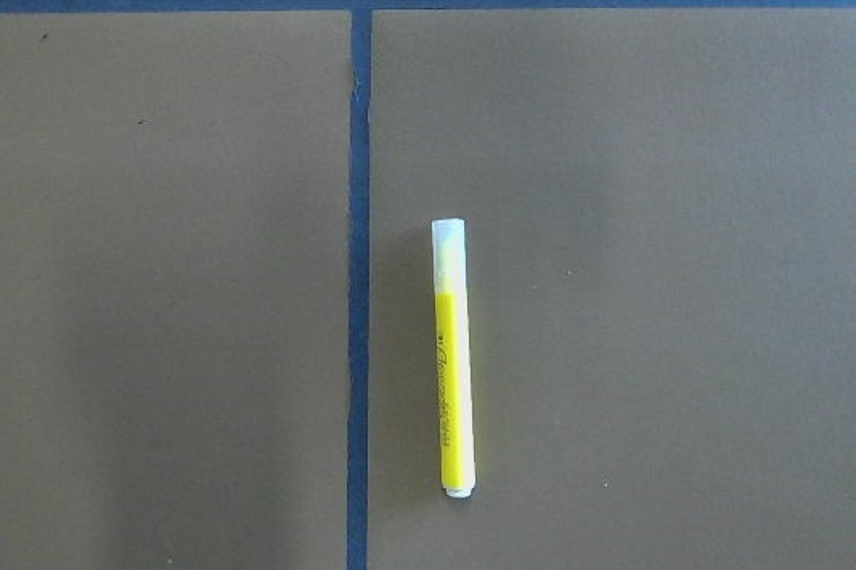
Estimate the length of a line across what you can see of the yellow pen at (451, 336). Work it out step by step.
Actual span ≈ 13.1 cm
Edges: (447, 220), (458, 496)
Span in the image = √((458 - 447)² + (496 - 220)²) = 276 px
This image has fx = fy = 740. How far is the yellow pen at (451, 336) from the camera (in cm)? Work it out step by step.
Distance = focal length × actual span / span in the image = 740 × 13.1 / 276 = 35.1 cm
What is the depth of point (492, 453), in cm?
36.4
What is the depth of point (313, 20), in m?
0.367
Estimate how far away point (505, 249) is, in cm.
36.4
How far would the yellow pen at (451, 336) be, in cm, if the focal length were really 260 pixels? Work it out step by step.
Distance = focal length × actual span / span in the image = 260 × 13.1 / 276 = 12.3 cm
